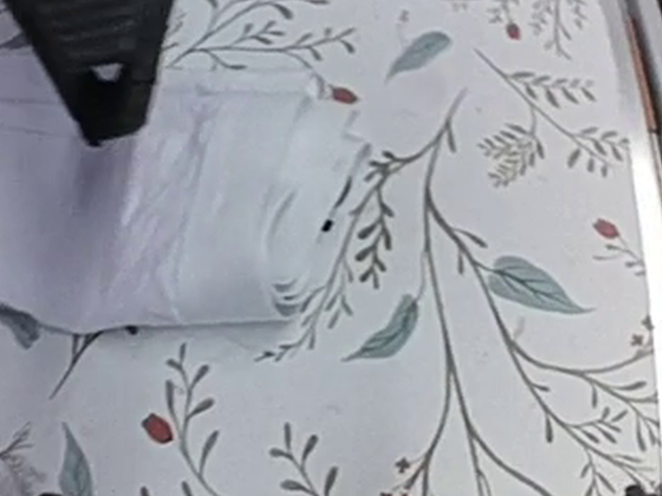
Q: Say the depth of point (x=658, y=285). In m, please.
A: About 0.215m
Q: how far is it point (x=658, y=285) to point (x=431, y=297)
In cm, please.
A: About 7.4cm
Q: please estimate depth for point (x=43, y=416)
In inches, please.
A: About 8.8in
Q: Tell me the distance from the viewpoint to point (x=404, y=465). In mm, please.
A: About 204mm
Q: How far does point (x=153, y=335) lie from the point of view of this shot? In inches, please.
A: About 9.1in
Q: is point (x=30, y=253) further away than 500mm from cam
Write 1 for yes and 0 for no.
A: 0
